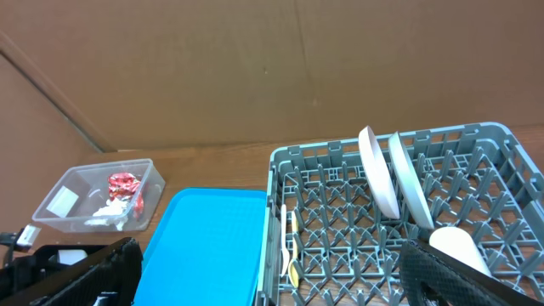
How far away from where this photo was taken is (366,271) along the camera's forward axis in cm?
51.9

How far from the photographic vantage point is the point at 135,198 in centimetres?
69.0

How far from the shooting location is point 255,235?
0.641 metres

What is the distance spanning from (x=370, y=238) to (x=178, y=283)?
425mm

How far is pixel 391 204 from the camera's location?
47.6cm

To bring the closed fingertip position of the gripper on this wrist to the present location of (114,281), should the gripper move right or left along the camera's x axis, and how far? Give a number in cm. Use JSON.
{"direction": "left", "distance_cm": 4.5}

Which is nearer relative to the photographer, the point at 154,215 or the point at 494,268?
the point at 494,268

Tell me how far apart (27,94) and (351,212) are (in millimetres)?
1056

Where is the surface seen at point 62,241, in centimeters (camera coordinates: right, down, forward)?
(-59.8, 26.0, 79.0)

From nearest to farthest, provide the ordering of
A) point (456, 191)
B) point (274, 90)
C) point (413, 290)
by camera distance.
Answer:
point (413, 290) → point (456, 191) → point (274, 90)

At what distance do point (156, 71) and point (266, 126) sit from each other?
33.1 centimetres

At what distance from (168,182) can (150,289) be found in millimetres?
317

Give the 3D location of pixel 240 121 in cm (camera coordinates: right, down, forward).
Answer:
(-8.3, -8.8, 81.0)

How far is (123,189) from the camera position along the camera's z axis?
80.4 cm

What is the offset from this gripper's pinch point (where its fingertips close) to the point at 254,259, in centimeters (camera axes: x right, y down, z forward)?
(-3.2, 20.1, 50.7)

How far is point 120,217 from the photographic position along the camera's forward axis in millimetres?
667

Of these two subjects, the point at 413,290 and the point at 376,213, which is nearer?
the point at 413,290

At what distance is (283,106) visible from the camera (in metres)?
0.738

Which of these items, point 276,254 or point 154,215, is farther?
point 154,215

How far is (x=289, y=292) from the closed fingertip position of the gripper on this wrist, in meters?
0.497

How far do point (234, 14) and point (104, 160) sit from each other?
777 mm

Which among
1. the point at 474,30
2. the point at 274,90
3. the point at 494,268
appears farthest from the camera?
the point at 274,90

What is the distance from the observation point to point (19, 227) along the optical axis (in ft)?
2.795

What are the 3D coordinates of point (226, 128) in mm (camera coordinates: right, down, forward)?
(-131, -71, 844)

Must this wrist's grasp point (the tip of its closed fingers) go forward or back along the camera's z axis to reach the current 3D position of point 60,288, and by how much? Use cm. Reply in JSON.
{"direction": "back", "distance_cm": 3.4}

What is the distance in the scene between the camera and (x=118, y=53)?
71.3cm

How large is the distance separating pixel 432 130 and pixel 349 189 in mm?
215
